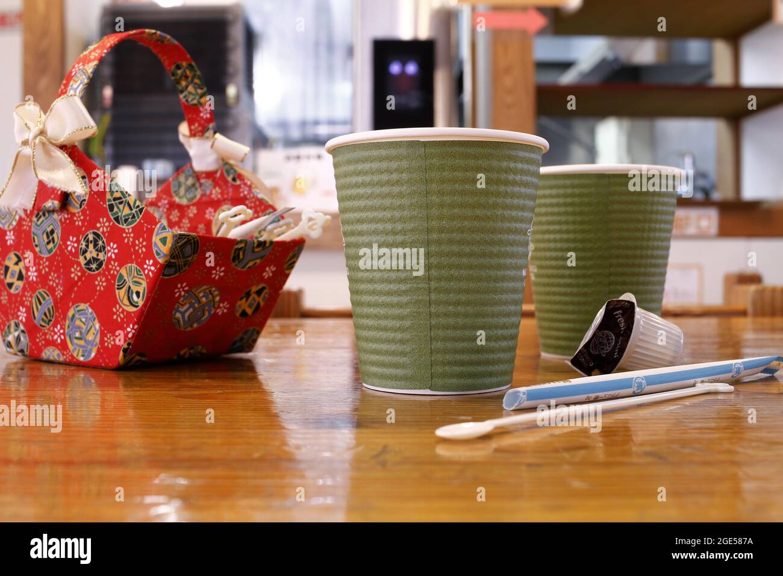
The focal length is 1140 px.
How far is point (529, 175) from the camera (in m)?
0.436
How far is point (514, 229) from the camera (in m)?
0.429
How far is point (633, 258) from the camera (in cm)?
51.7
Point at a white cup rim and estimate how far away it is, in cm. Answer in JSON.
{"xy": [437, 135], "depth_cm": 41.5}
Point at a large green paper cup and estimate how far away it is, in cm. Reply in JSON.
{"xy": [437, 252], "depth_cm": 41.9}
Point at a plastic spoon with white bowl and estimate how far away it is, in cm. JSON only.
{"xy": [571, 411], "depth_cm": 37.3}
